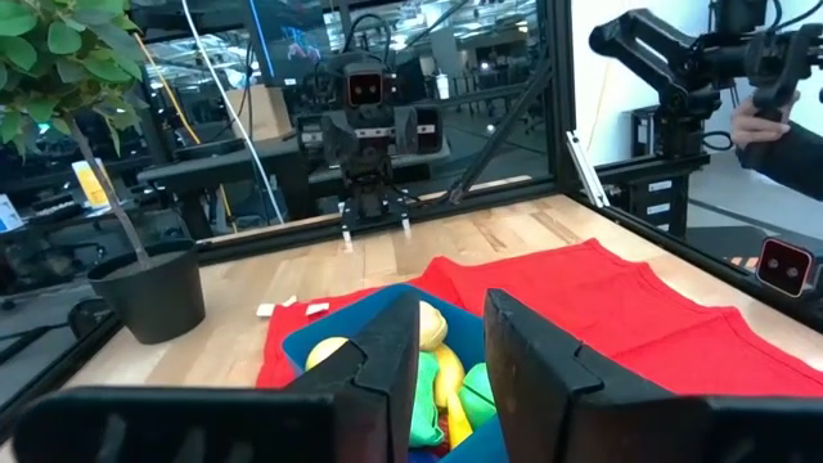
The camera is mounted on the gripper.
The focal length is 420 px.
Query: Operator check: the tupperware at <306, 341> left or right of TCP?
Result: Left.
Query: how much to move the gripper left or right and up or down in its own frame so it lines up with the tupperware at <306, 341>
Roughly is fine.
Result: 10 cm to the left, 15 cm down.
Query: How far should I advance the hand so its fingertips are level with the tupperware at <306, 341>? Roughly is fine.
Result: 21 cm.
